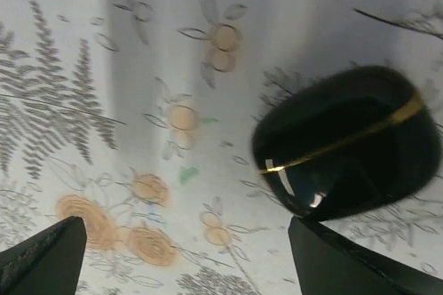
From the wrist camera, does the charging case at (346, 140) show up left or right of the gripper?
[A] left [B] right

B

